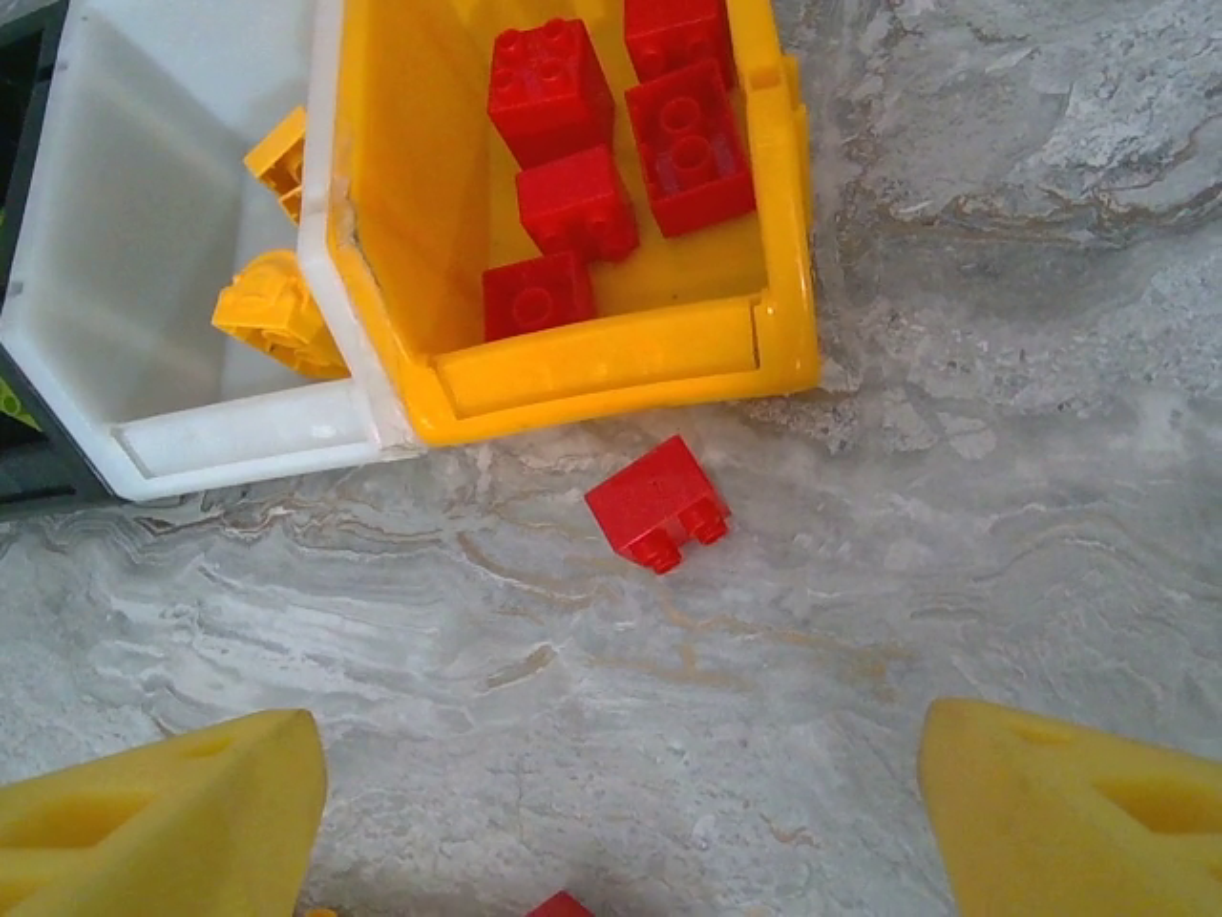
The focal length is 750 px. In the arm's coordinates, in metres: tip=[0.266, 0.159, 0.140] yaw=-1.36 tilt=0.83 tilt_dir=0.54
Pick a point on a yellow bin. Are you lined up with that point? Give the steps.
Yellow bin: at (707, 316)
Where the gripper would land if it went straight down: (771, 725)
Offset right in the picture ≈ -0.002 m
Offset up in the picture ≈ 0.102 m
Picture right, in the arm's axes = (cos(yaw), sin(yaw)) = (cos(-1.36), sin(-1.36)) = (0.209, -0.978)
Picture up, in the arm's axes = (-sin(yaw), cos(yaw)) = (0.978, 0.209)
Move = offset right * picture right + offset up * picture up = -0.002 * (0.209, -0.978) + 0.102 * (0.978, 0.209) = (0.099, 0.023) m
Target = tip + move = (0.266, 0.159) + (0.099, 0.023) = (0.365, 0.182) m
Length of the move = sqrt(0.099^2 + 0.023^2) = 0.102 m
Lined up (within 0.02 m)? 0.102 >= 0.02, so no
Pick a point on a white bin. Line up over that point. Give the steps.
White bin: at (146, 211)
Where the gripper would land if it went straight down: (771, 725)
Offset right in the picture ≈ -0.208 m
Offset up in the picture ≈ 0.184 m
Picture right, in the arm's axes = (cos(yaw), sin(yaw)) = (cos(-1.36), sin(-1.36)) = (0.209, -0.978)
Picture up, in the arm's axes = (-sin(yaw), cos(yaw)) = (0.978, 0.209)
Move = offset right * picture right + offset up * picture up = -0.208 * (0.209, -0.978) + 0.184 * (0.978, 0.209) = (0.136, 0.242) m
Target = tip + move = (0.266, 0.159) + (0.136, 0.242) = (0.402, 0.401) m
Length of the move = sqrt(0.136^2 + 0.242^2) = 0.278 m
Lined up before the move (within 0.02 m)? 0.278 >= 0.02, so no
